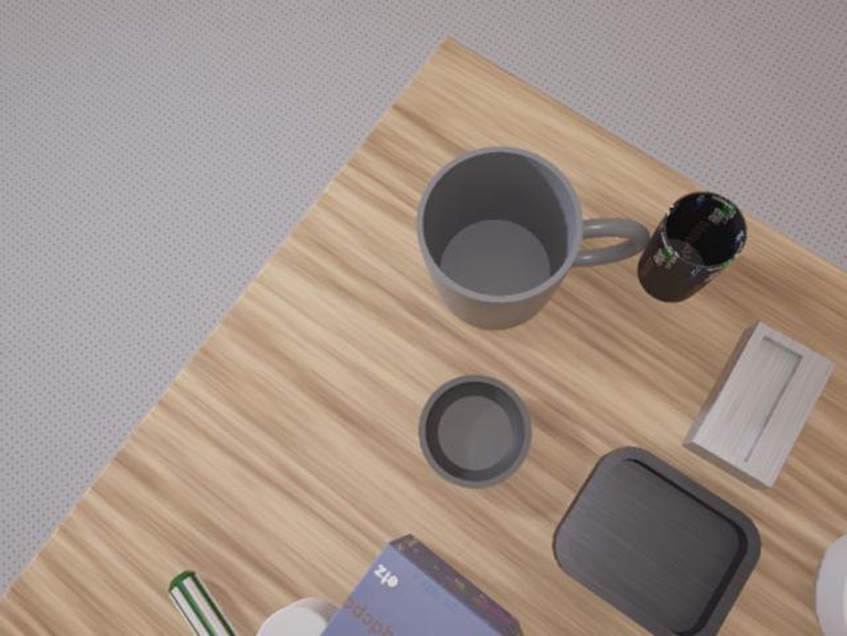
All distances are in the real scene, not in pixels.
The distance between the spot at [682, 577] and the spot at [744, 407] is 0.097m.
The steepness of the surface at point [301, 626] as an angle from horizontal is 0°.
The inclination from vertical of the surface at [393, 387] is 90°.
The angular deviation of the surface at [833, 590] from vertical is 7°.
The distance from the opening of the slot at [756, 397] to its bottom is 0.007m.
